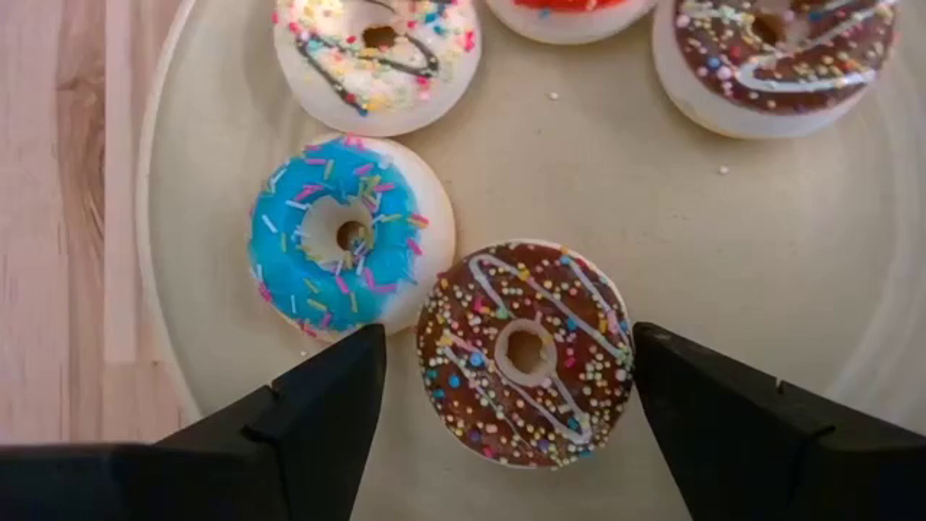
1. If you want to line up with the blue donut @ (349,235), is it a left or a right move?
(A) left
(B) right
A
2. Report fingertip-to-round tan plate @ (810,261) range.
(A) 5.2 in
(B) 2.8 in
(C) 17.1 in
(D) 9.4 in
B
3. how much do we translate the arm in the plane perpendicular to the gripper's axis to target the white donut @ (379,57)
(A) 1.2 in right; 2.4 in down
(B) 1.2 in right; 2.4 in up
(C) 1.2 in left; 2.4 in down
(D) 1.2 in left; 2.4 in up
D
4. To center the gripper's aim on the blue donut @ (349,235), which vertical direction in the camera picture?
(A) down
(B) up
B
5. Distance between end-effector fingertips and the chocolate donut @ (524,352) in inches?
0.4 in
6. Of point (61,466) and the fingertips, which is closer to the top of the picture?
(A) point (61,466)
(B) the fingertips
B
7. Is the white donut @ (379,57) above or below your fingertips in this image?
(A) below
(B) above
B
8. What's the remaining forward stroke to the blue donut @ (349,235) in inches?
0.5 in
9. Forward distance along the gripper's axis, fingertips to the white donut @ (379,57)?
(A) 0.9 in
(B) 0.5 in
A
